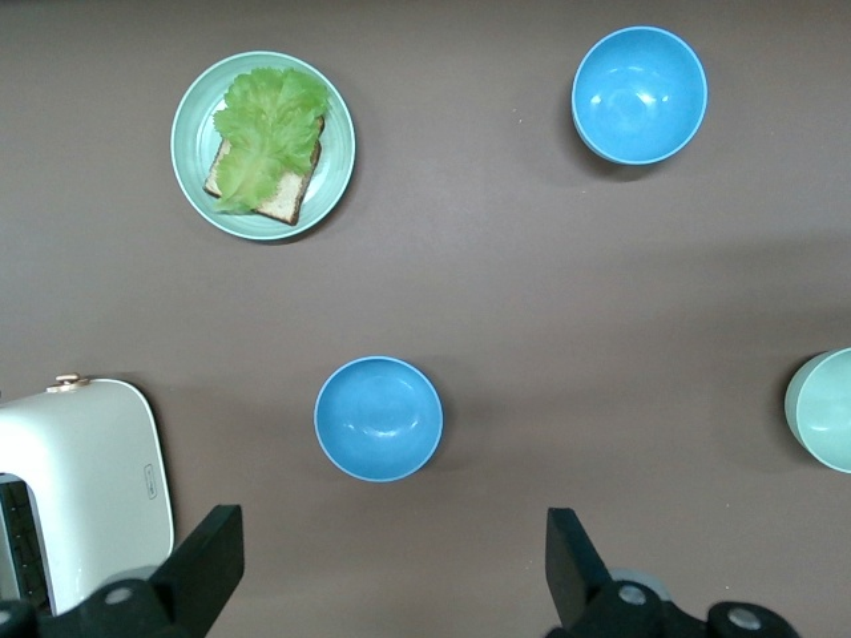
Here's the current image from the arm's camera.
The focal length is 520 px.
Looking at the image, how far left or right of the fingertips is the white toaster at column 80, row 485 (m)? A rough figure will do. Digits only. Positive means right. -0.30
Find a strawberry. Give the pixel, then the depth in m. not in this picture
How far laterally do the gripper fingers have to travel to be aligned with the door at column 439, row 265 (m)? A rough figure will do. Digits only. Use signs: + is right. can't see any door
